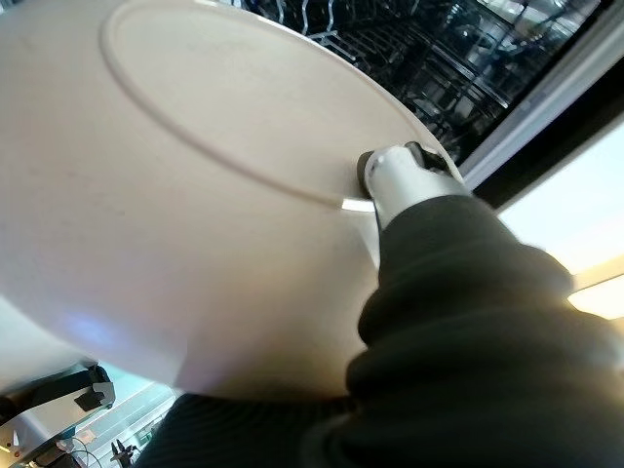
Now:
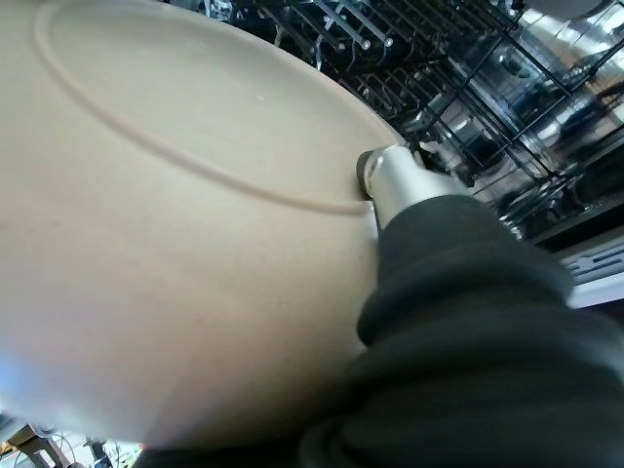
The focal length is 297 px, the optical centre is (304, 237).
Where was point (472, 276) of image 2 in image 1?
on the gripper
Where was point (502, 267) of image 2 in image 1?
on the gripper
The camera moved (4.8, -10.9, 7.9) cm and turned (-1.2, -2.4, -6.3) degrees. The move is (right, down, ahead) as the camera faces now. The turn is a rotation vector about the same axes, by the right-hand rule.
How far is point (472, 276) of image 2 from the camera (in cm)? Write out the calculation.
Same point in image 1: it moves with the camera, so can't triangulate
Depth by eye ≈ 5.1 cm
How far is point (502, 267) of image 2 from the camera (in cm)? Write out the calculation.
Same point in image 1: it moves with the camera, so can't triangulate
Depth by eye ≈ 5.2 cm
